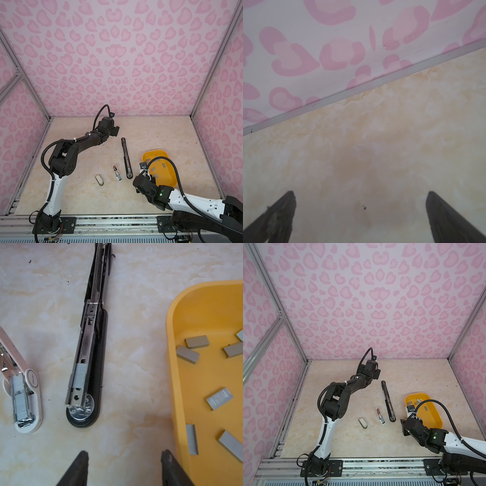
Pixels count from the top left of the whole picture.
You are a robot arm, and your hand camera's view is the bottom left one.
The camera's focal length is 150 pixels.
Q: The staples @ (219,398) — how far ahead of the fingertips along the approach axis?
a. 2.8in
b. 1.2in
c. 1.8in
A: a
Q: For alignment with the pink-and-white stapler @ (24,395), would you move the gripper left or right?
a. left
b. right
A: a
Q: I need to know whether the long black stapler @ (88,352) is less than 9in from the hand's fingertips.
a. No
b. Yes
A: b
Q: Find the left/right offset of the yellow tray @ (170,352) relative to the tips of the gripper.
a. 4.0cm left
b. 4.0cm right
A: b
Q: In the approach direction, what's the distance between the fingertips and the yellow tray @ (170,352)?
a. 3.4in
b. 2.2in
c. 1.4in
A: b
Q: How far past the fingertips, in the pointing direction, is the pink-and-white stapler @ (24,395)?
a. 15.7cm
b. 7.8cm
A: b
